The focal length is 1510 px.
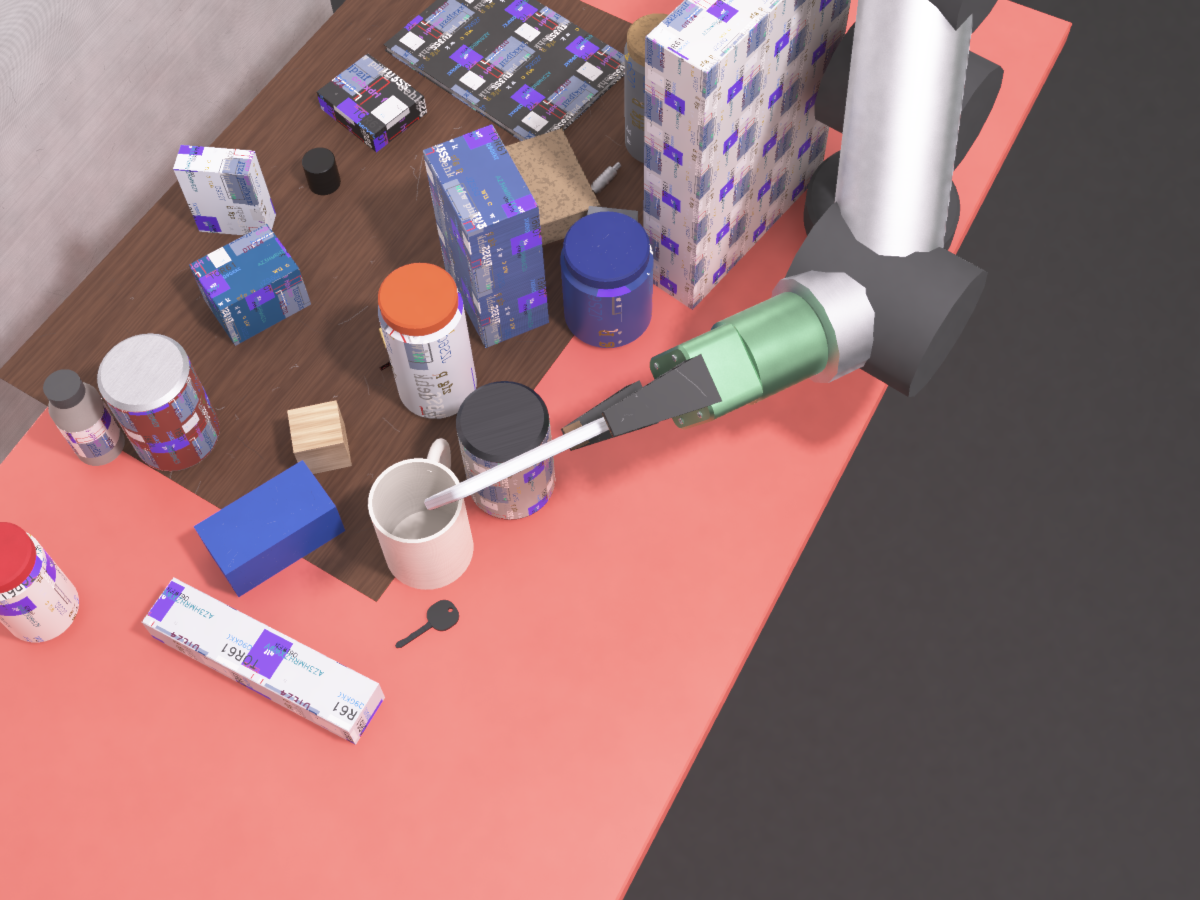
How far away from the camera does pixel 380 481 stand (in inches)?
46.67

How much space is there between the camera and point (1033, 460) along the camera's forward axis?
2352 mm

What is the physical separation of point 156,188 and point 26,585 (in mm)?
929

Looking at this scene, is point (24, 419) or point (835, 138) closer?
point (835, 138)

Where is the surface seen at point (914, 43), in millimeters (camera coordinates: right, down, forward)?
(217, -280, 1039)

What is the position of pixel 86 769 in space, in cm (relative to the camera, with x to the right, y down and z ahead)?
(-39.9, 24.8, 117.1)

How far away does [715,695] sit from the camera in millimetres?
1189

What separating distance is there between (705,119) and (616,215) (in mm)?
167

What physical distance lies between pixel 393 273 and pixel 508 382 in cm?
12.8

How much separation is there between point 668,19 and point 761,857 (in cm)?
130.5

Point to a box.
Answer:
(372, 102)

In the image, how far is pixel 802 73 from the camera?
4.083 ft

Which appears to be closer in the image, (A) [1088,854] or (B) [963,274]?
(B) [963,274]

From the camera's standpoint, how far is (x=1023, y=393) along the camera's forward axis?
241.0 cm

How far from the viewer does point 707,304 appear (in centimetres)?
136.6

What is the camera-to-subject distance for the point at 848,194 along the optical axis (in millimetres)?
1081

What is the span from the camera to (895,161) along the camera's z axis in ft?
3.465

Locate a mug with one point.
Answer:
(415, 521)

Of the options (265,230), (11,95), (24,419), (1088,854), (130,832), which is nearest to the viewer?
(130,832)
